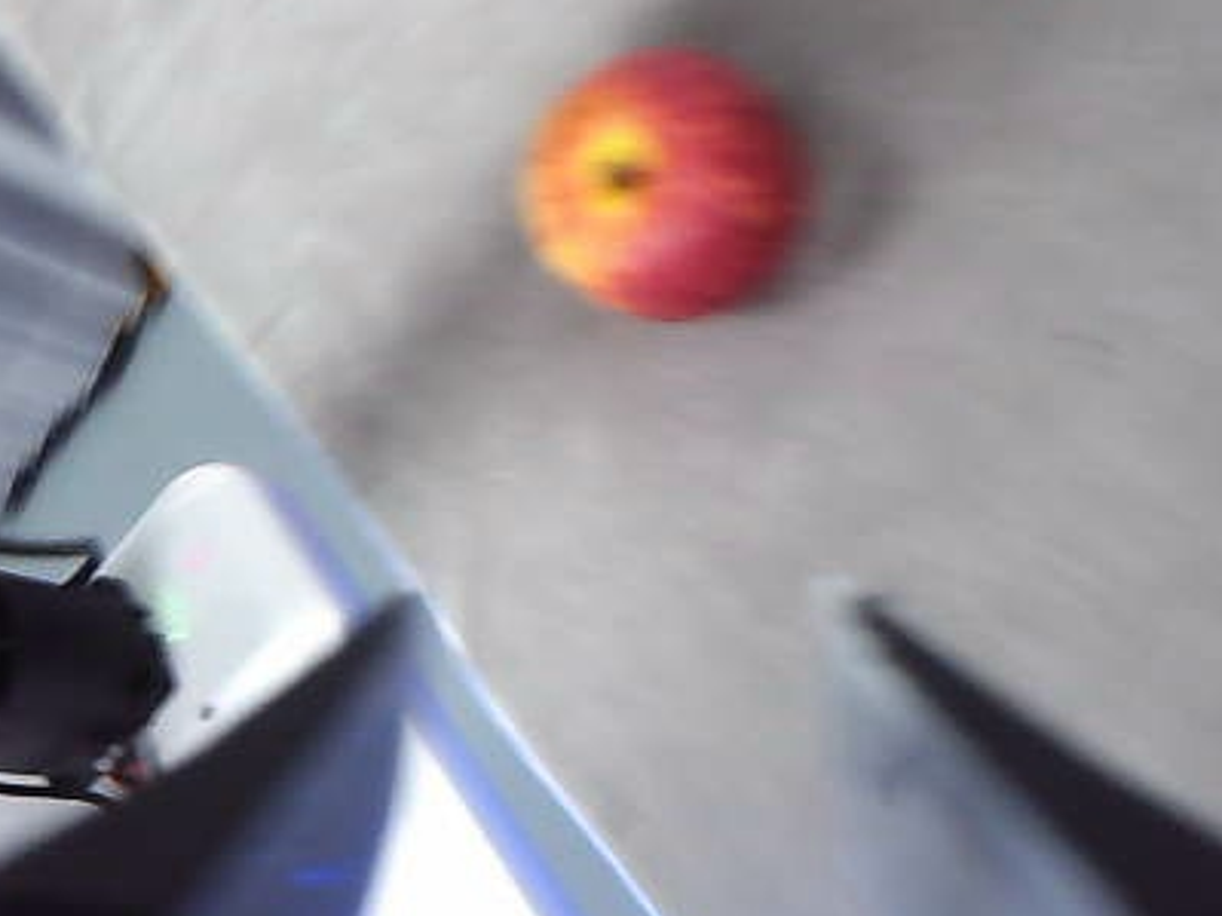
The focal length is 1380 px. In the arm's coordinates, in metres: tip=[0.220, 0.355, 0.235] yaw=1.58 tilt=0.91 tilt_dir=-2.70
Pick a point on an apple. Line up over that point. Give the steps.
Apple: pixel (666, 182)
Spot straight below the gripper: (1083, 843)
Offset right in the image ~ -0.073 m
Offset up in the image ~ 0.158 m
Image right, in the arm's axes = (cos(yaw), sin(yaw)) = (cos(1.58), sin(1.58)) = (-0.009, 1.000)
Image up, in the arm's axes = (-sin(yaw), cos(yaw)) = (-1.000, -0.009)
Move = offset right * image right + offset up * image up = -0.073 * (-0.009, 1.000) + 0.158 * (-1.000, -0.009) = (-0.157, -0.074) m
New position = tip + move = (0.220, 0.355) + (-0.157, -0.074) = (0.063, 0.281) m
Distance to move = sqrt((-0.157)**2 + (-0.074)**2) = 0.174 m
Lined up before the move (within 0.02 m)? 0.174 >= 0.02, so no
